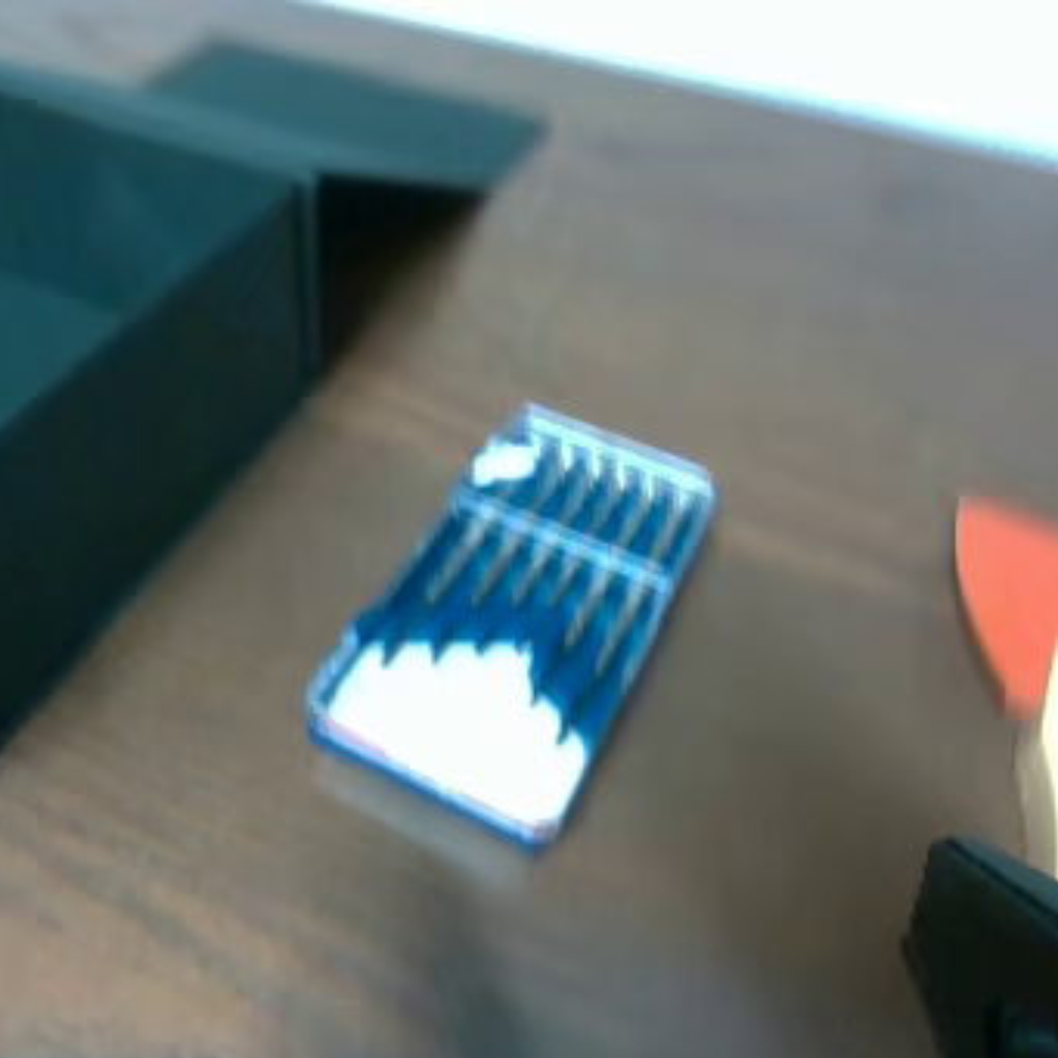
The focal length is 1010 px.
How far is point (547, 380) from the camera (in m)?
0.362
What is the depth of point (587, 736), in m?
0.258
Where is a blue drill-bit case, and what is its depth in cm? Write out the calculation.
Position in the image: (479, 671)
Edges: (414, 557), (639, 669)
Apparent size = sqrt((639 - 414)**2 + (669 - 557)**2) = 251 px
True size ~ 7.0 cm
Depth = focal length * true size / apparent size = 1010 * 7.0 / 251 = 28.2 cm
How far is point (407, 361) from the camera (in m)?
0.364
